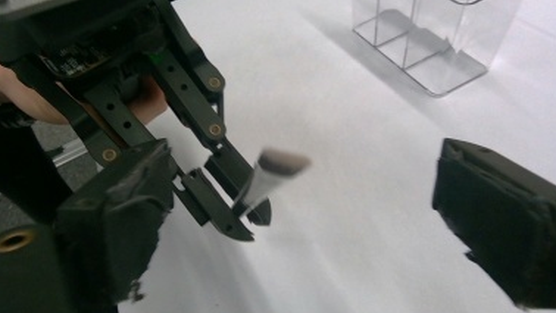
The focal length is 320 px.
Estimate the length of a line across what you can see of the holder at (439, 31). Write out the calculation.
Real span ≈ 13.6 cm
Opposite edges: (353, 30), (506, 30)
Span in the image = 506 − 353 = 153 px
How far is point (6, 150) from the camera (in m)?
0.366
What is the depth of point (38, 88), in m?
0.128
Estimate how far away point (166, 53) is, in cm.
14.6
